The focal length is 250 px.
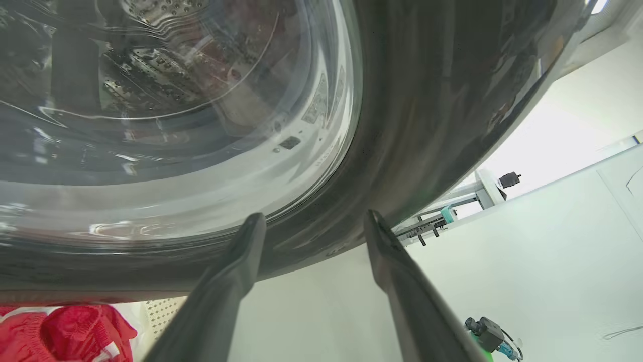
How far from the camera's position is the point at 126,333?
356mm

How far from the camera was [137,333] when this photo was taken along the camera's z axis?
0.399 metres

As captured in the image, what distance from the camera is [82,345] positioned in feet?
0.940

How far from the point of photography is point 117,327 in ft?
1.136
